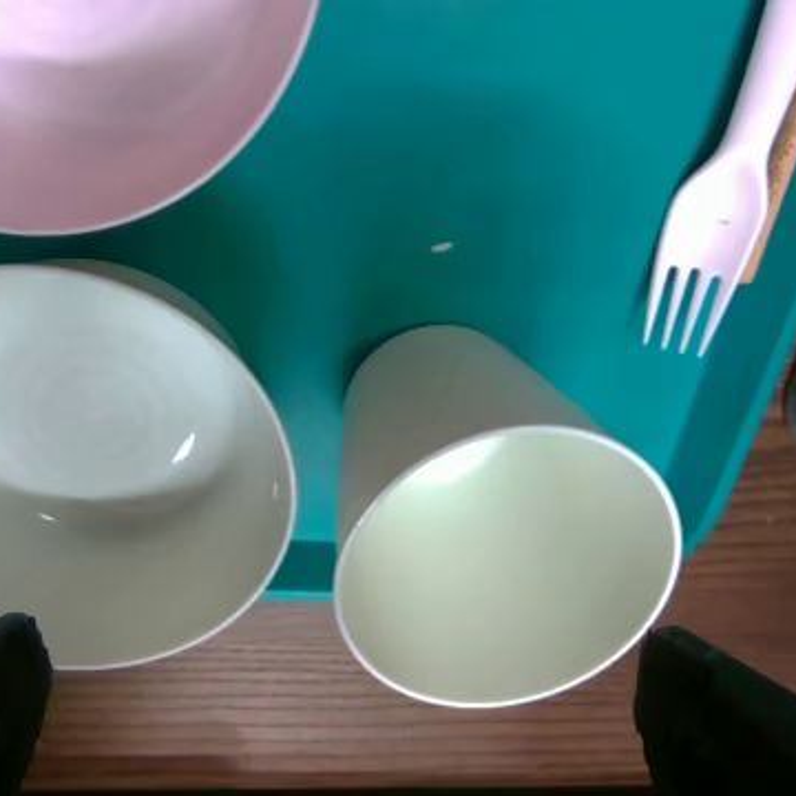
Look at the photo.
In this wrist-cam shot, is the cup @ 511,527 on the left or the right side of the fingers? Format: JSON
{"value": "right"}

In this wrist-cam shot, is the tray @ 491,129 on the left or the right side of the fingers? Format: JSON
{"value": "right"}

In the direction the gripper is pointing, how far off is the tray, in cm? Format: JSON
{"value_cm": 13.5}

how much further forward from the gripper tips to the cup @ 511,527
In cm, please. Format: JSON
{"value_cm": 9.8}

